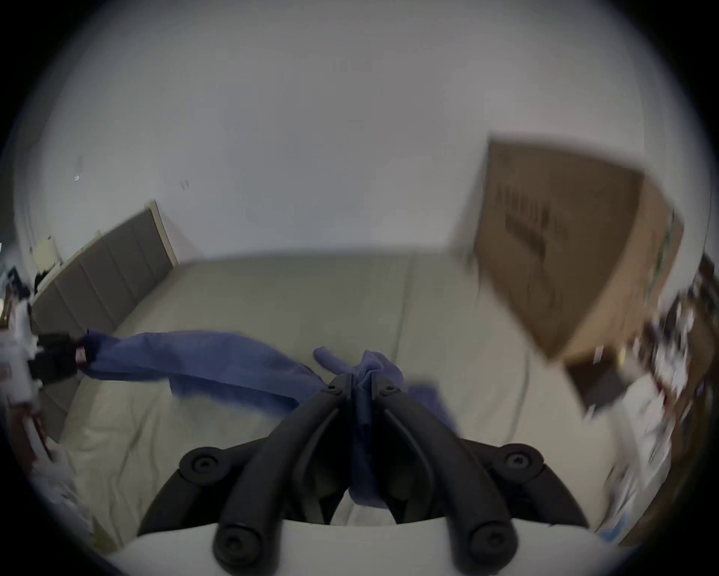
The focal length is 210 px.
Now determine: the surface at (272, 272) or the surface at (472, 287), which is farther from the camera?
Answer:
surface at (272, 272)
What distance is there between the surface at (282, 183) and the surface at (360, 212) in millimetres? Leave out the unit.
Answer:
317
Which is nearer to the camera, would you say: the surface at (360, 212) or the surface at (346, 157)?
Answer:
surface at (346, 157)
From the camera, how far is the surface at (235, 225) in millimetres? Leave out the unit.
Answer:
805
